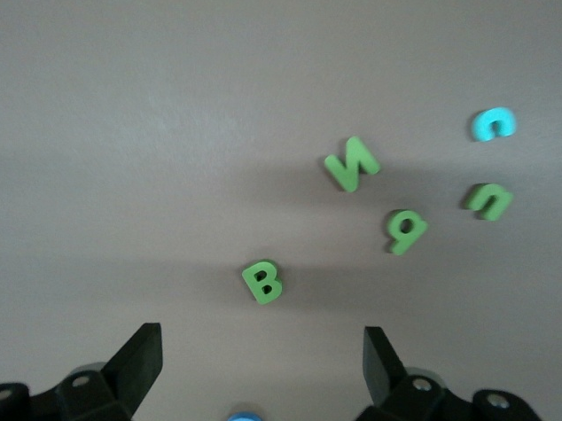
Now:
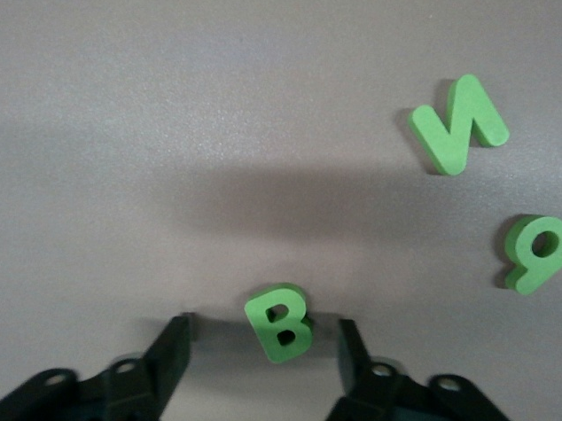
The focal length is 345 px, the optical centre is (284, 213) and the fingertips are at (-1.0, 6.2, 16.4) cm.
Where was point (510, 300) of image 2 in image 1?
[393, 259]
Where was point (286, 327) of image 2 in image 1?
[266, 283]
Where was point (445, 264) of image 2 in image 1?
[355, 241]
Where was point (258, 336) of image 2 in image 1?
[251, 290]
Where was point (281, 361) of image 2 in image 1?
[265, 302]
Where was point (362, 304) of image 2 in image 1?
[309, 267]
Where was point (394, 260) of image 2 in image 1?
[325, 241]
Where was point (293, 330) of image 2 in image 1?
[270, 284]
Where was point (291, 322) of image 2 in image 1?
[268, 280]
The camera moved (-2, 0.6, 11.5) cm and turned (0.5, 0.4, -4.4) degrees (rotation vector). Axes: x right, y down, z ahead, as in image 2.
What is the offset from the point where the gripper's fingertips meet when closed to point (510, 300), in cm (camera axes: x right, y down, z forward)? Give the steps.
In image 1: (393, 259)
Lens distortion: small
Without the rotation = (393, 259) rotated by (-0.5, -0.4, 4.4) degrees = (387, 270)
Disparity in x = 387 - 510 = -123 px
Pixels from centre = 387 - 284 = 103 px
Depth = (focal length × move right - pixels from centre × move ahead) / disparity = (345 × (-2) - 103 × 11.5) / (-123) = (-690 - 1184.5) / (-123) = -1874.5 / (-123) = 15.2 cm
Right of the camera ≈ 10.1 cm
Down from the camera ≈ 3.9 cm
From the fingertips = (right, down, depth) - fingertips = (10.1, 3.9, 15.2) - (-1.0, 6.2, 16.4) = (11.1, -2.3, -1.2) cm
Would closing now pinch that exact spot? no
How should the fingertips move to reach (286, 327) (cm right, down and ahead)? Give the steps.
In image 1: (266, 283)
Lens distortion: small
Without the rotation = (266, 283) rotated by (-0.5, -0.4, 4.4) degrees = (258, 284)
Disparity in y = 284 - 327 = -43 px
Pixels from centre = 284 - 213 = 71 px
Depth = (focal length × move down - pixels from centre × move ahead) / disparity = (345 × 0.6 - 71 × 11.5) / (-43) = (207 - 816.5) / (-43) = -609.5 / (-43) = 14.2 cm
Right of the camera = (x - centre x) × depth / focal length = (286 - 284) × 14.2 / 345 = 0.1 cm
Down from the camera = (y - centre y) × depth / focal length = (327 - 213) × 14.2 / 345 = 4.7 cm
From the fingertips = (right, down, depth) - fingertips = (0.1, 4.7, 14.2) - (-1.0, 6.2, 16.4) = (1.1, -1.5, -2.2) cm
Would closing now pinch that exact spot? maybe
